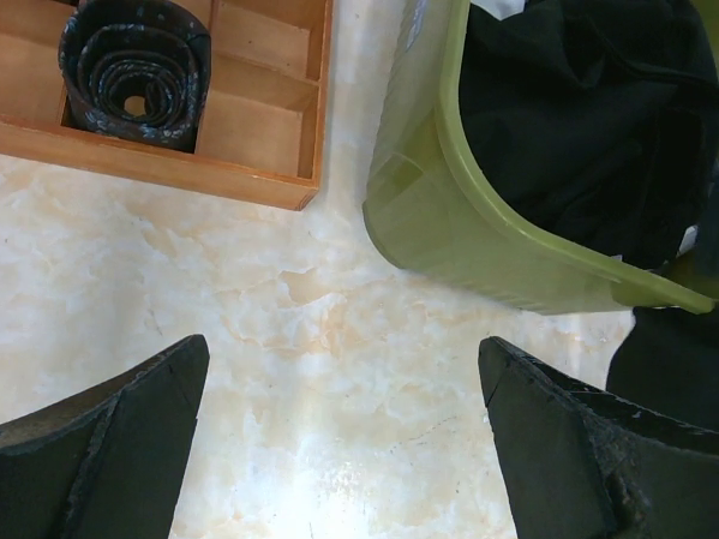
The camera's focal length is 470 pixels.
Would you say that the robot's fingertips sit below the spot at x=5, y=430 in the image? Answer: No.
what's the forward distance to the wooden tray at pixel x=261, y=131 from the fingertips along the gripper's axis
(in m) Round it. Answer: 0.26 metres.
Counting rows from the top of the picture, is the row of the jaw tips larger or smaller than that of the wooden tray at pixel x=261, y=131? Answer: Larger.
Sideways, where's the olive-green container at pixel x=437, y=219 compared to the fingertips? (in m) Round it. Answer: Right: 0.06 metres.
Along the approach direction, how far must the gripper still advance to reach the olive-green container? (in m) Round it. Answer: 0.15 metres.
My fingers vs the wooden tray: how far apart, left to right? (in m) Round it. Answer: Left: 0.07 metres.
